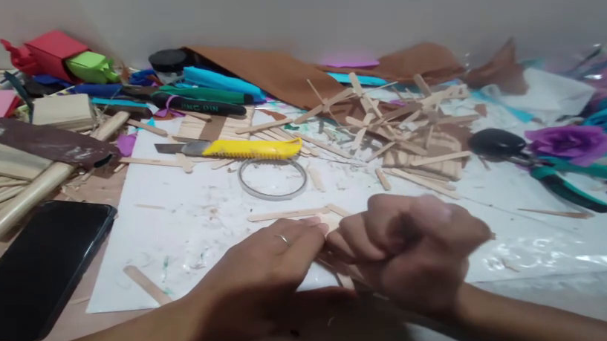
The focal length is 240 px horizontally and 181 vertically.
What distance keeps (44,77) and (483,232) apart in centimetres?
60.3

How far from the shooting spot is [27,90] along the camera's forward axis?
0.35 m

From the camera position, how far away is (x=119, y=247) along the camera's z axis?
0.20 meters

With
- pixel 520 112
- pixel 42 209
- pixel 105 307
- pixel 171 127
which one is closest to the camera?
pixel 105 307

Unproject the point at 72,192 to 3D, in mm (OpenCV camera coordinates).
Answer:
(-266, 32, 248)

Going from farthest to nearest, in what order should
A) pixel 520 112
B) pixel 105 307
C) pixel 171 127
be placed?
1. pixel 520 112
2. pixel 171 127
3. pixel 105 307

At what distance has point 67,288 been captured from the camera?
166mm

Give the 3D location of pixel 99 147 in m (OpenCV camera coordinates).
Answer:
(-0.239, -0.036, 0.268)

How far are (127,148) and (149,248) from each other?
7.19 inches

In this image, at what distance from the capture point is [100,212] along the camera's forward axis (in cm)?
22.0

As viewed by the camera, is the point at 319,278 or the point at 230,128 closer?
the point at 319,278

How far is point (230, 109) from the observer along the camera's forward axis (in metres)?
0.34

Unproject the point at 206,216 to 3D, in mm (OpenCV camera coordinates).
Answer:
(-107, 66, 243)

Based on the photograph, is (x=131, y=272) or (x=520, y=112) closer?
(x=131, y=272)

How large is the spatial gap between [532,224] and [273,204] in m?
0.30

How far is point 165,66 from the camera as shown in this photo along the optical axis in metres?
0.37

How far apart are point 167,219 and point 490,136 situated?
44.0 centimetres

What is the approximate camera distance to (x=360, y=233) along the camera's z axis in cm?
14.1

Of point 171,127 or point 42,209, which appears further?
point 171,127

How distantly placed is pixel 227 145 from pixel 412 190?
0.786 ft

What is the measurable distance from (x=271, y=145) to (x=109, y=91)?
0.27 meters

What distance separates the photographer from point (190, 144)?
0.30 meters

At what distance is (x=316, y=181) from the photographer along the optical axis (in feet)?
0.96
